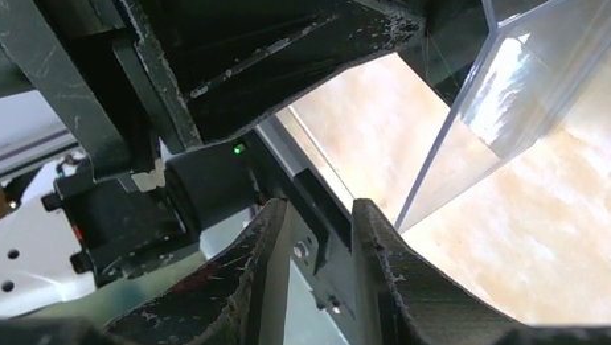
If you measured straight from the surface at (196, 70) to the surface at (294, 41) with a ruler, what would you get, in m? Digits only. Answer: 0.028
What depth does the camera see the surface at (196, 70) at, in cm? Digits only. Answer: 14.9
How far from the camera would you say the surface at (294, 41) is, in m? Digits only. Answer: 0.155
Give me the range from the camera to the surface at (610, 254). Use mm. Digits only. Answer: 180
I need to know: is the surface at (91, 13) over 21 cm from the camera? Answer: No
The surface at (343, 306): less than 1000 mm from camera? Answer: Yes
